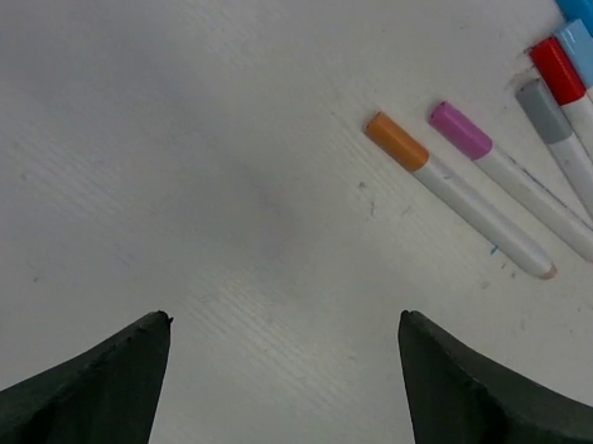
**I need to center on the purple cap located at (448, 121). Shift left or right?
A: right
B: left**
A: right

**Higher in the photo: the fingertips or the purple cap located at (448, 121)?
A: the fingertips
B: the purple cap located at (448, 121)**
B: the purple cap located at (448, 121)

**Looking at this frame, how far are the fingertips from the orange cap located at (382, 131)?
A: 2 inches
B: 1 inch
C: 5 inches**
C: 5 inches

